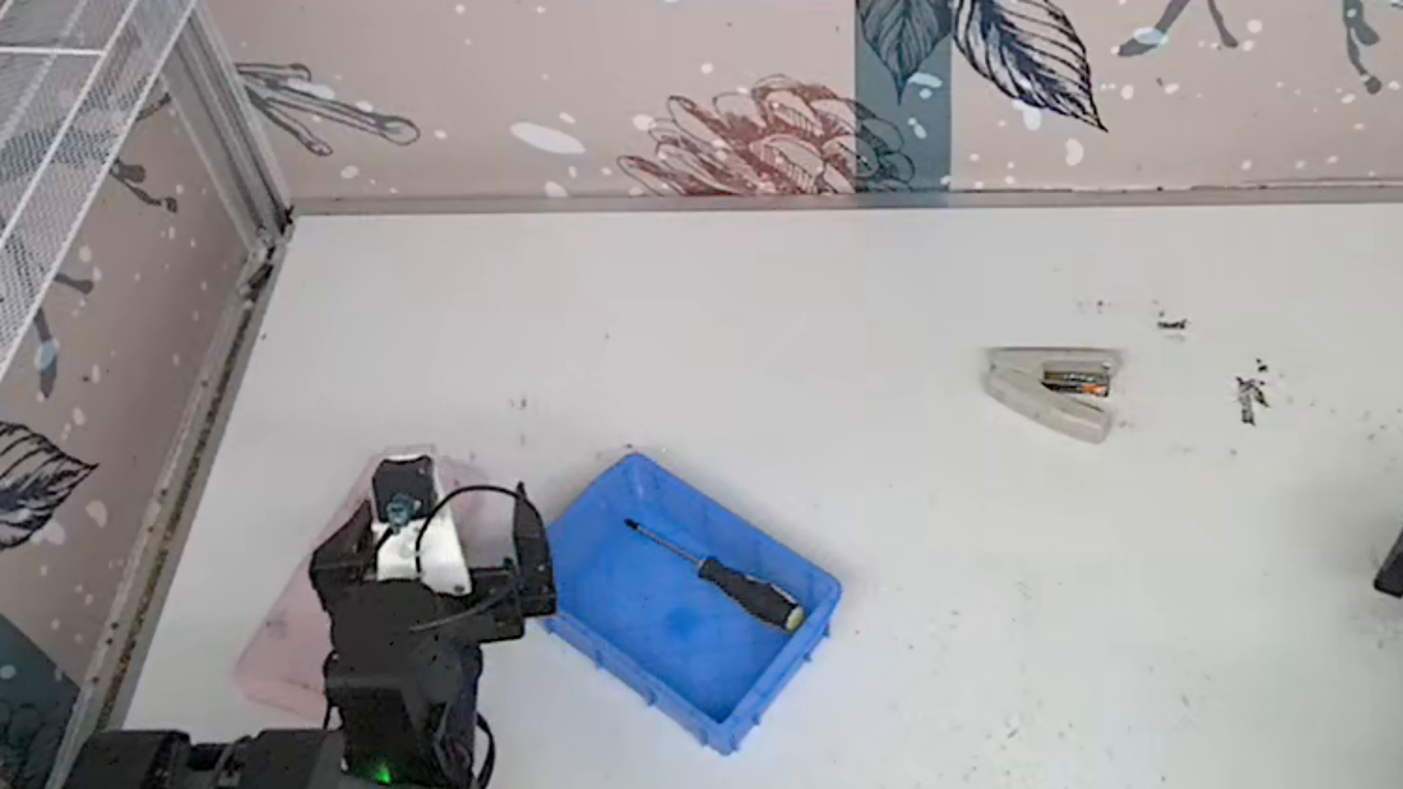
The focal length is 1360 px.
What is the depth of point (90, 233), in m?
0.804
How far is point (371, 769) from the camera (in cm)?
71.9
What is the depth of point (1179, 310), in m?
1.155
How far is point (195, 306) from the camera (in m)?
1.183
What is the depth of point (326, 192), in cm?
127.0
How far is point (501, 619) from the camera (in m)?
0.840
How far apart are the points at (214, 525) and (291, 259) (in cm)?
27.6
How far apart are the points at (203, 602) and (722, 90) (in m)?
0.579
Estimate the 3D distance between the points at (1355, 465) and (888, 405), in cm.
36.5
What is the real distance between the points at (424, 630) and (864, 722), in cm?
33.9
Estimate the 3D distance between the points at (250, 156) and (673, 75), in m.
0.393
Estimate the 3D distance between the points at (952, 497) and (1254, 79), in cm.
47.3
